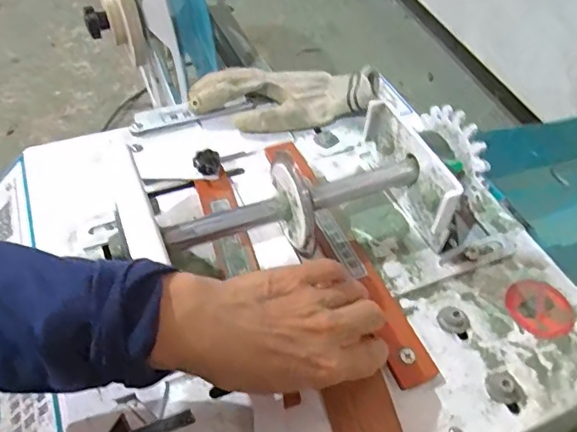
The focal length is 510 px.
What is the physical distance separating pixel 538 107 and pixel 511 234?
0.619 metres

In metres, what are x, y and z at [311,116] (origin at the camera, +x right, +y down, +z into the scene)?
(0.025, -0.104, 0.538)

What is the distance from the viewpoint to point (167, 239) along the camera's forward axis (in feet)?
1.217

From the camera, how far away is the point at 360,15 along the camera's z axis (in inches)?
55.69

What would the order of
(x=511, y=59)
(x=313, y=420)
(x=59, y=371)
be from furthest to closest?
(x=511, y=59), (x=313, y=420), (x=59, y=371)

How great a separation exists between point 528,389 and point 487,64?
84.6 centimetres

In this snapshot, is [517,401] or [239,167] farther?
[239,167]

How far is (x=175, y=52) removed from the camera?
0.794 meters

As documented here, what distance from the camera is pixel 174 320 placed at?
26.6cm

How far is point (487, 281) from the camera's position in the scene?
1.398 ft

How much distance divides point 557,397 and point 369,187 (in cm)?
20.6

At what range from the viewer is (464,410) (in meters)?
0.356

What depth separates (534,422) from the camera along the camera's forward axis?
0.350 metres

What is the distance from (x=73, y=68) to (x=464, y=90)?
2.990 feet

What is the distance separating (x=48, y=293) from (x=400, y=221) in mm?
302

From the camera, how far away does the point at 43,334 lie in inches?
9.70

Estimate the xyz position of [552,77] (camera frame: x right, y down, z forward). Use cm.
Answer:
(48.7, -25.5, 94.4)

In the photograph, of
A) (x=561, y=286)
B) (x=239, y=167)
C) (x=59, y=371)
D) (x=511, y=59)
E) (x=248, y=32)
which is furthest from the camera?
(x=248, y=32)

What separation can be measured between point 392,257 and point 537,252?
0.424 ft

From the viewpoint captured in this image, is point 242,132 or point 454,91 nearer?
point 242,132

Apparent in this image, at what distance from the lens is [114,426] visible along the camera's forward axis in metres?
0.337

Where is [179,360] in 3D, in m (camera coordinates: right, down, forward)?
(-0.057, 0.076, 0.269)
